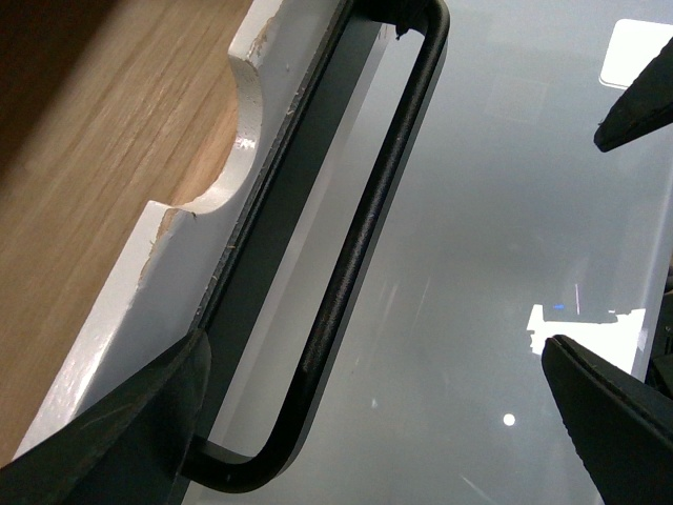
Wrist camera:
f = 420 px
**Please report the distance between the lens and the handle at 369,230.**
12 centimetres

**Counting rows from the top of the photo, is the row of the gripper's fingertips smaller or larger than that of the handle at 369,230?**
larger

